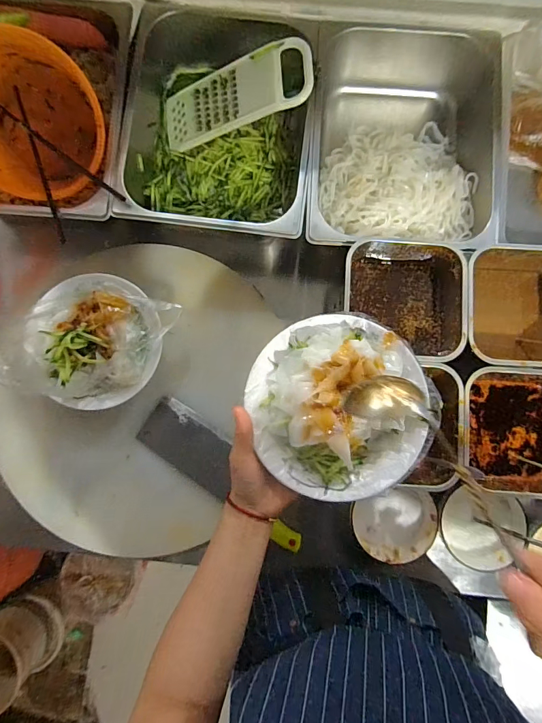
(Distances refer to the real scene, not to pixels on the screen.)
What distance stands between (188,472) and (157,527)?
92 mm

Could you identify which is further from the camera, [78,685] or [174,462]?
[78,685]

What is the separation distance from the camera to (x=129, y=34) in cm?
56.2

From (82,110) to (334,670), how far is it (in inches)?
30.22

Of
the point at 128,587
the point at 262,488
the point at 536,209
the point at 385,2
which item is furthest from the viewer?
the point at 128,587

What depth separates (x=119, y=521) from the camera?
574mm

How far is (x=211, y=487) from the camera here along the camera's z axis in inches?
22.43

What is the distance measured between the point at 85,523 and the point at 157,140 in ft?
1.964

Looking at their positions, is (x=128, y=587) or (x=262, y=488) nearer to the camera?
(x=262, y=488)

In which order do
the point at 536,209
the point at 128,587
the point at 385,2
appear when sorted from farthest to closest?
the point at 128,587 > the point at 536,209 > the point at 385,2

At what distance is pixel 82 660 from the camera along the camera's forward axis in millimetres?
1310

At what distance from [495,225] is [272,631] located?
0.586 metres

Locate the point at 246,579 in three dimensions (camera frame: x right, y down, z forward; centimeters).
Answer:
(-2.6, 22.5, 40.1)

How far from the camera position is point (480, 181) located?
22.12 inches

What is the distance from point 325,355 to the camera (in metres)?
0.377

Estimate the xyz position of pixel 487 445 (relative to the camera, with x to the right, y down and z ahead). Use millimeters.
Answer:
(305, 118, 545)

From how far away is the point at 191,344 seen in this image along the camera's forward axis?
608 millimetres

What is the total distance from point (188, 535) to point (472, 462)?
41.8 centimetres

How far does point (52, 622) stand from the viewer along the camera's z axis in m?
1.112

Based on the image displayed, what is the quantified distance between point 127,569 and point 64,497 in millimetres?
747

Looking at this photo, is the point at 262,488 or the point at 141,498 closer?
the point at 262,488

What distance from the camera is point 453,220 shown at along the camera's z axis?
1.856 ft

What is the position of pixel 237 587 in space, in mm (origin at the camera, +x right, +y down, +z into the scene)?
(-34, 230, 394)
